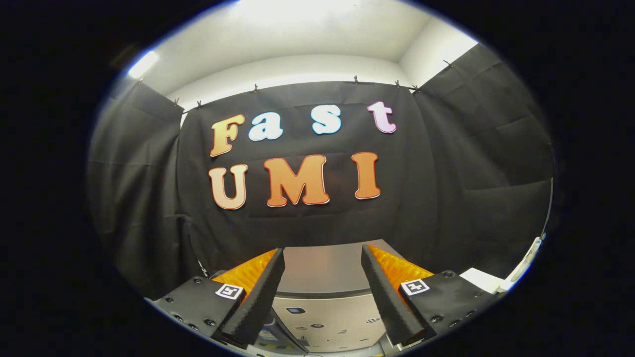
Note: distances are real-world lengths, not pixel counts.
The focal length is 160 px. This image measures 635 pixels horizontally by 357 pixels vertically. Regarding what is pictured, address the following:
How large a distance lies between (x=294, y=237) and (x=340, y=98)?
1.141 m

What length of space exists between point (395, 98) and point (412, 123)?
0.274m

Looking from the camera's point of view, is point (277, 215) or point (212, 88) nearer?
point (277, 215)

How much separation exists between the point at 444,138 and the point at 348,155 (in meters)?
0.793

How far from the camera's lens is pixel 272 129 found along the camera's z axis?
1.001m

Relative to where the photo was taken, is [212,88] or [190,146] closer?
[190,146]

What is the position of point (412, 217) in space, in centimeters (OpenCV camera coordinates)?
(61.2, 25.6, 96.6)

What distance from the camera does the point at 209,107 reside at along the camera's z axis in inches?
40.58

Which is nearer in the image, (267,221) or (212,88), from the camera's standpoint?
(267,221)

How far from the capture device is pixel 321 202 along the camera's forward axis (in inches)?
37.33

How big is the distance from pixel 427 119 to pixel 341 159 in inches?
35.40

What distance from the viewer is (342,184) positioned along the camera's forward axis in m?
0.959

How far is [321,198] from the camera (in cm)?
94.9

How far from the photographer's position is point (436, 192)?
3.290 feet

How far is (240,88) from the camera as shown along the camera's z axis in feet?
4.026

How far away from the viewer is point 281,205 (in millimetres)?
948

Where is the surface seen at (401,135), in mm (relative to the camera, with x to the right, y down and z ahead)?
(558, -402, 995)
